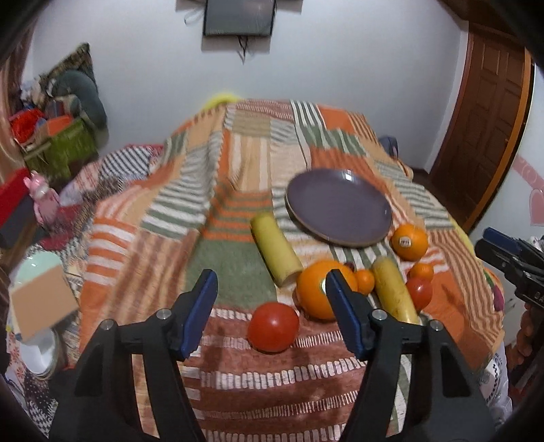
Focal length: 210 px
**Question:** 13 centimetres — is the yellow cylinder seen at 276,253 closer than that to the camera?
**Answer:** no

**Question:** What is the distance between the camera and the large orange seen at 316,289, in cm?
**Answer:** about 19.0 centimetres

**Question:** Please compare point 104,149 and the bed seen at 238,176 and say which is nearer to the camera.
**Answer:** the bed seen at 238,176

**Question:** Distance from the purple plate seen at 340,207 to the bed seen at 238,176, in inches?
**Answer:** about 7.5 inches

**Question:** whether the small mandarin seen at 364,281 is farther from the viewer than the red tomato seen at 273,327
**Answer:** yes

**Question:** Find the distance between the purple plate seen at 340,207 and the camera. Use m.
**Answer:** about 0.352 metres

